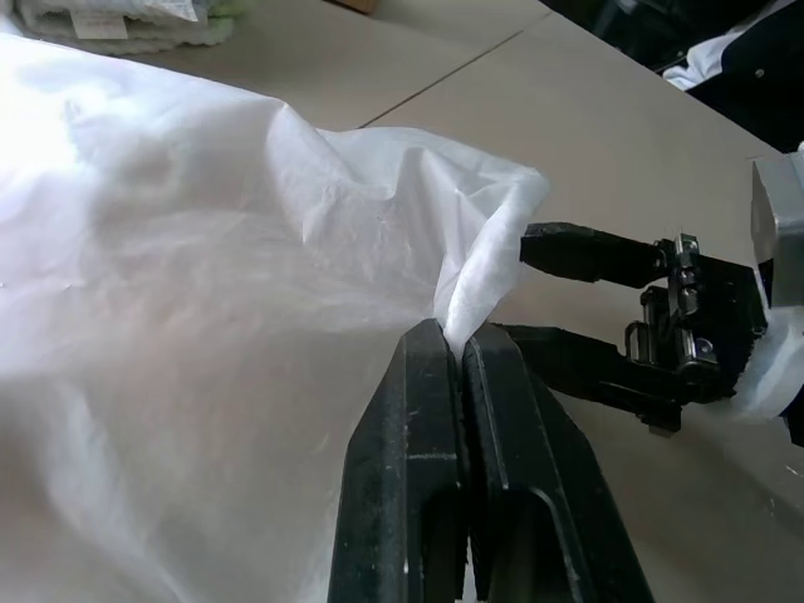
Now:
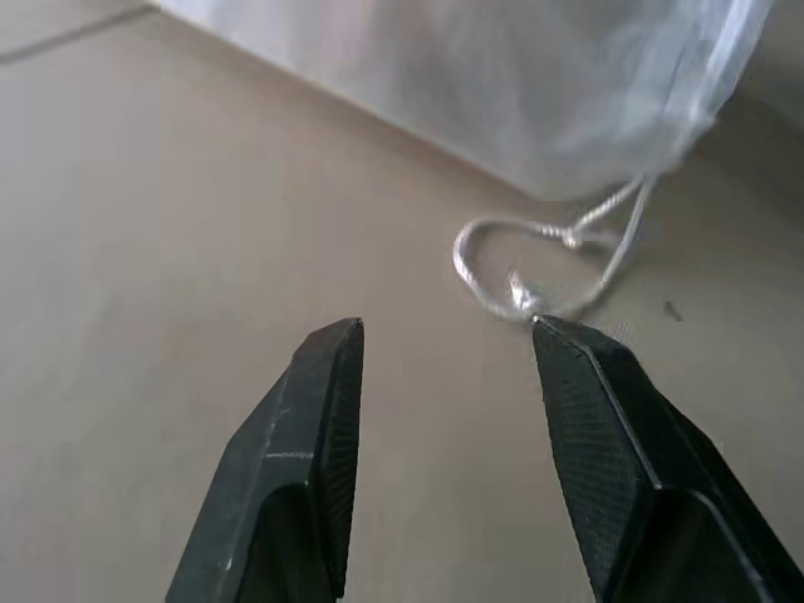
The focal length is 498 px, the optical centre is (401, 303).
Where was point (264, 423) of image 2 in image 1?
on the gripper
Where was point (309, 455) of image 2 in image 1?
on the gripper
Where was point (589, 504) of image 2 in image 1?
on the gripper
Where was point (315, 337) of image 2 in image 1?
on the gripper
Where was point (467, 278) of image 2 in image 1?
out of view
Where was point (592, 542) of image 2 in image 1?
on the gripper
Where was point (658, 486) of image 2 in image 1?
on the gripper
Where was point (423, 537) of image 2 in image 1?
out of view
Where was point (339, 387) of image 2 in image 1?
on the gripper
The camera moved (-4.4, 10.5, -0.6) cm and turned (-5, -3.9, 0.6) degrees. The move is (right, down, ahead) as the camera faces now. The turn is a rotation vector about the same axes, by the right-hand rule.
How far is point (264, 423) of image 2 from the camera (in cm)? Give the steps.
Match in image 1: it moves with the camera, so can't triangulate
Depth by eye ≈ 6.6 cm
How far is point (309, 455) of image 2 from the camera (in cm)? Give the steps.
Match in image 1: it moves with the camera, so can't triangulate
Depth by eye ≈ 6.1 cm
